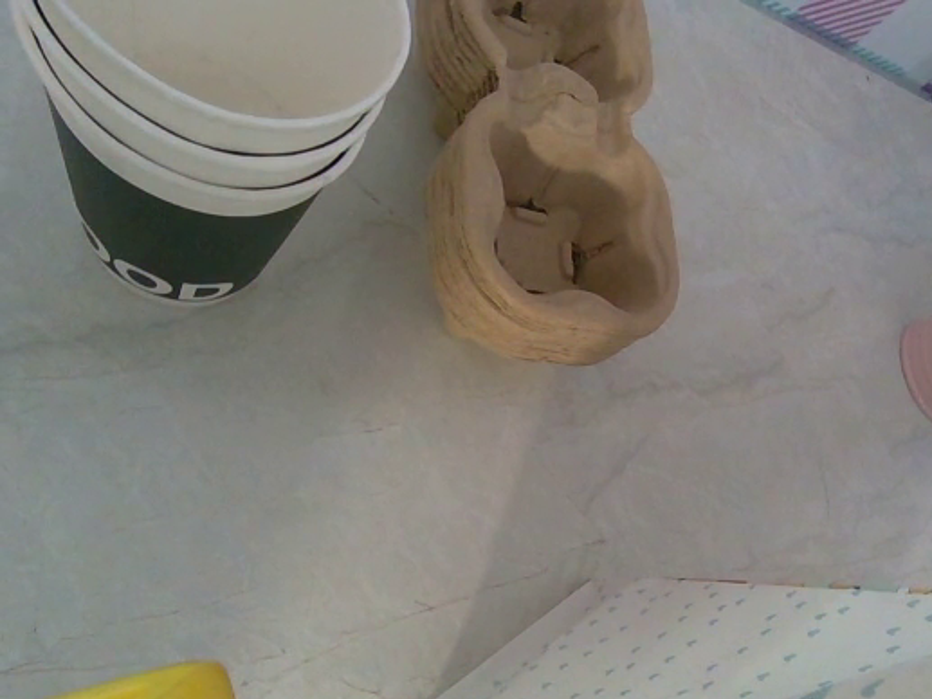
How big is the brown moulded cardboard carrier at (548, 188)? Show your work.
Actual size ≈ 12.8 cm
Opposite edges: (539, 66), (562, 362)
Size in pixels = sqrt((562 - 539)^2 + (362 - 66)^2) = 297 px
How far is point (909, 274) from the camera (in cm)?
60.0
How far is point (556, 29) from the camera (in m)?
0.37
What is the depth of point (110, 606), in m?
0.24
